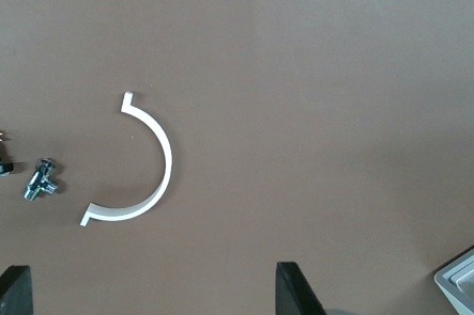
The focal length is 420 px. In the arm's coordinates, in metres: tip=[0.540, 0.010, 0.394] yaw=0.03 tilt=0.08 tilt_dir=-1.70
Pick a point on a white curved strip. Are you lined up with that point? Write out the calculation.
White curved strip: at (98, 213)
Where the gripper would land: (178, 112)
Gap right in the picture ~ -0.113 m
Gap up in the picture ~ -0.137 m
Picture right, in the arm's axes = (cos(yaw), sin(yaw)) = (cos(0.03), sin(0.03)) = (1.000, 0.030)
Picture up, in the arm's axes = (-sin(yaw), cos(yaw)) = (-0.030, 1.000)
Move = gap right * picture right + gap up * picture up = -0.113 * (1.000, 0.030) + (-0.137) * (-0.030, 1.000) = (-0.109, -0.140) m
New position = tip + move = (0.540, 0.010) + (-0.109, -0.140) = (0.431, -0.130) m
Distance to move = sqrt((-0.109)**2 + (-0.140)**2) = 0.177 m
Lined up (within 0.02 m)? 0.177 >= 0.02, so no
